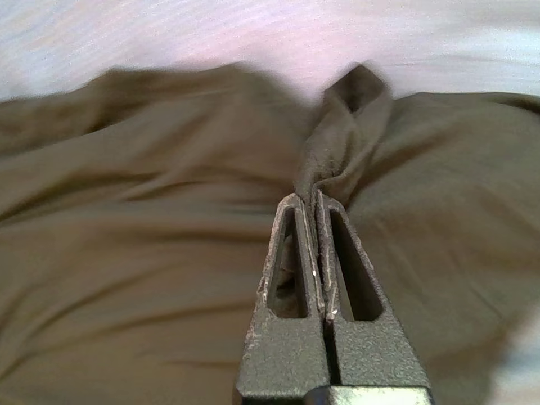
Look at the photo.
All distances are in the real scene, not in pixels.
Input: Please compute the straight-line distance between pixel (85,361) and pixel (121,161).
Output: 155mm
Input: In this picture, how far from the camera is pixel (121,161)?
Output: 246mm
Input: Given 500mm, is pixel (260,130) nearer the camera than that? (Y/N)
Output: Y
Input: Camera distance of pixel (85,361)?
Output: 273mm
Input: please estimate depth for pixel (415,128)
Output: 181mm
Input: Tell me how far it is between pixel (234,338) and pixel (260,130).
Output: 130mm
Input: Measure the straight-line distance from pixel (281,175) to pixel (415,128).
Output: 78mm
